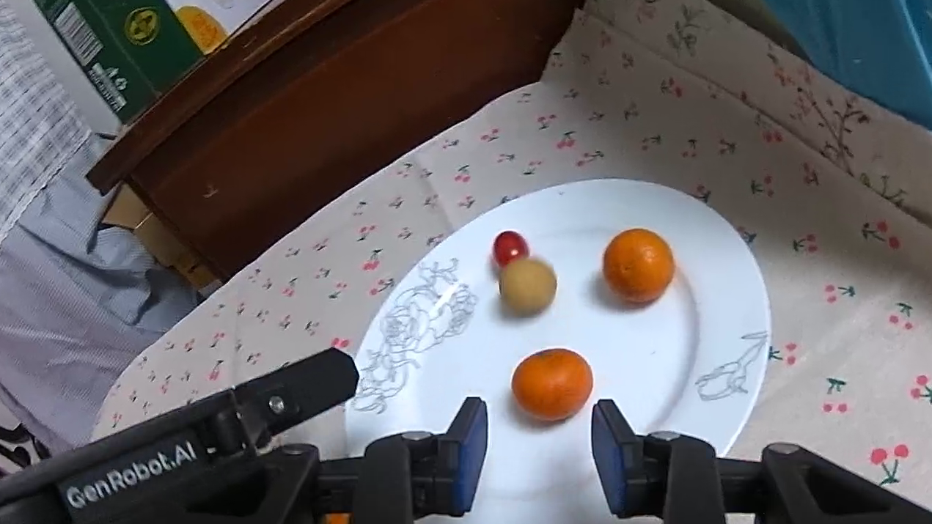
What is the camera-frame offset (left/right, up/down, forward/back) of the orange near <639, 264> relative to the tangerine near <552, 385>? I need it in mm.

37 right / 47 up / 19 forward

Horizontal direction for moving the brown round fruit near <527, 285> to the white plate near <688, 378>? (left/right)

right

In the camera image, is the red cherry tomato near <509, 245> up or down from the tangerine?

up

